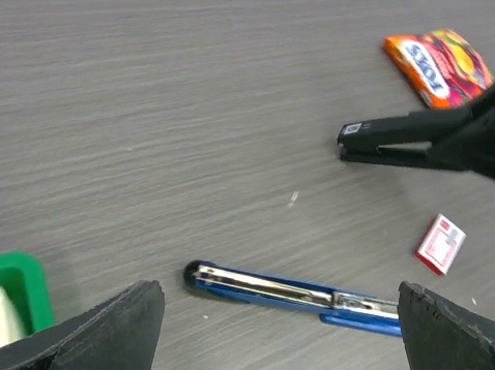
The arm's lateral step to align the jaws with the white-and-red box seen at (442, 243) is 18.4 centimeters to the right.
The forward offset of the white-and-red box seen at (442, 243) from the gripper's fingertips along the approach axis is 21.5 centimeters.
